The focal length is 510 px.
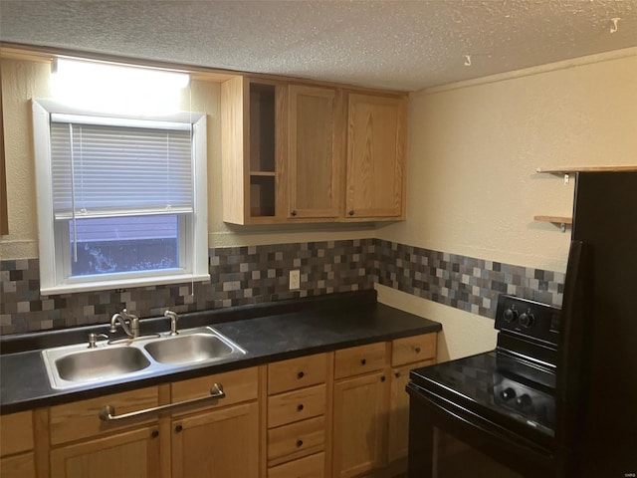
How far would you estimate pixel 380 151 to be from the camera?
9.23 ft

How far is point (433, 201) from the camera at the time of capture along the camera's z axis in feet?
9.02

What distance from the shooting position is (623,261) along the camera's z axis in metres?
1.21

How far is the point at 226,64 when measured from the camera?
220 centimetres

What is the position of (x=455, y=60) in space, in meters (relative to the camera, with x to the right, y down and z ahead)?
(0.56, -0.72, 2.09)

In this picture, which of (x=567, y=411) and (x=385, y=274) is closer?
(x=567, y=411)

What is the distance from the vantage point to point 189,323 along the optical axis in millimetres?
2539

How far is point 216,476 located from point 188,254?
1063mm

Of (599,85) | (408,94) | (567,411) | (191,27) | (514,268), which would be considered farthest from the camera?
(408,94)

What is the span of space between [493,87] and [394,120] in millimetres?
600

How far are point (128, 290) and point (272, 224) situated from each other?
30.6 inches

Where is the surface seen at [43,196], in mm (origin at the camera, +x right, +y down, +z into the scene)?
(-1182, -182, 2209)

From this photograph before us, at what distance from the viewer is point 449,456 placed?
1.91m

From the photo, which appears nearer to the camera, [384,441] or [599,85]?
[599,85]

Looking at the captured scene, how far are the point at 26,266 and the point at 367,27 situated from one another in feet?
5.59

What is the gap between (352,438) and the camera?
250 cm

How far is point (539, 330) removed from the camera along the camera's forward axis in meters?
2.13

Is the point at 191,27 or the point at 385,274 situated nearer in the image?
the point at 191,27

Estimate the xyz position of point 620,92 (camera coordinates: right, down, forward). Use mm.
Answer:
(1119, -544, 1904)

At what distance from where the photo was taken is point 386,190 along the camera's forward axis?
2857mm

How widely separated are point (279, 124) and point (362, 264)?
106 centimetres

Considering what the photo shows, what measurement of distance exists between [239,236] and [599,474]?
1917 millimetres

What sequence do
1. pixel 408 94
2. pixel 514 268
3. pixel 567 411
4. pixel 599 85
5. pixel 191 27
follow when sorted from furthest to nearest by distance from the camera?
pixel 408 94 > pixel 514 268 > pixel 599 85 > pixel 191 27 > pixel 567 411
